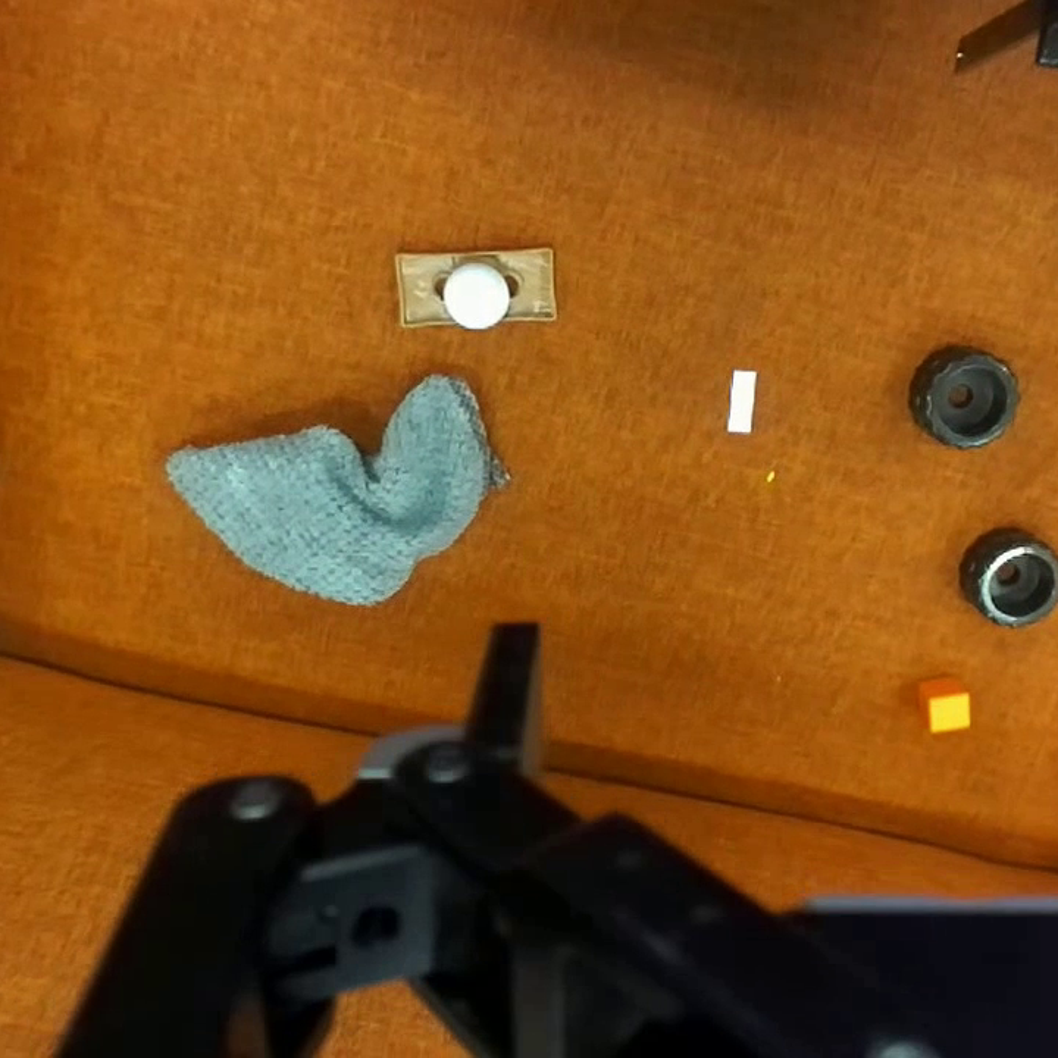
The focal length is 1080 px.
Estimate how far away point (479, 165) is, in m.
0.61
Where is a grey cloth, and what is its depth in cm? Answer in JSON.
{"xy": [340, 501], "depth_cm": 60.2}
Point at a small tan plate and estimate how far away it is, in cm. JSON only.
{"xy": [423, 288], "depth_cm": 62.9}
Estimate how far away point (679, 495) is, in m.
0.68
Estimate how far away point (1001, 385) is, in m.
0.65
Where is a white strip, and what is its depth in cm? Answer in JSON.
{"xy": [742, 400], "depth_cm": 66.7}
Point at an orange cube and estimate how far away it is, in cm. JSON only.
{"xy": [944, 706], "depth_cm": 71.3}
